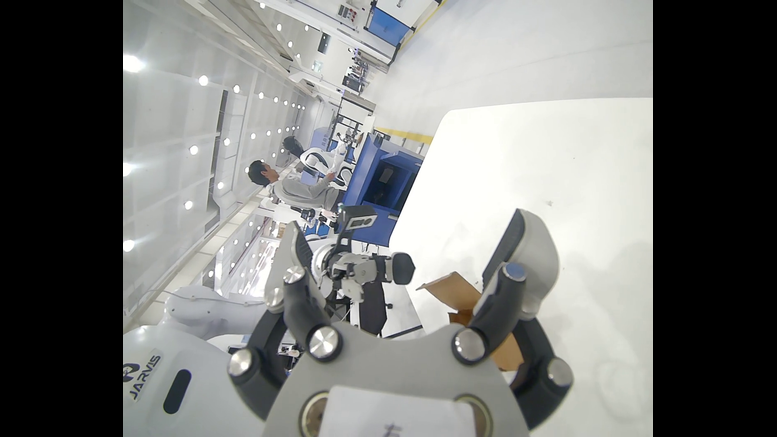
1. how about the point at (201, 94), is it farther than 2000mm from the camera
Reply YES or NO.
YES.
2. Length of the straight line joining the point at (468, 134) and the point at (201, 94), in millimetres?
About 5775mm.
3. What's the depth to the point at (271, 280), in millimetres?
About 83mm.
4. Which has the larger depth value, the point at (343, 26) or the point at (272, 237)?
The point at (272, 237).
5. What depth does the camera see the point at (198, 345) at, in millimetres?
About 319mm.
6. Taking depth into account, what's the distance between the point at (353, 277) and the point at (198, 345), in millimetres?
About 329mm.
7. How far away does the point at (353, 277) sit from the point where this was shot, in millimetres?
About 323mm.
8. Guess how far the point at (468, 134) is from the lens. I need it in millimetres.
About 569mm.
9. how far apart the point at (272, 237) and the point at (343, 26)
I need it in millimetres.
About 5728mm.
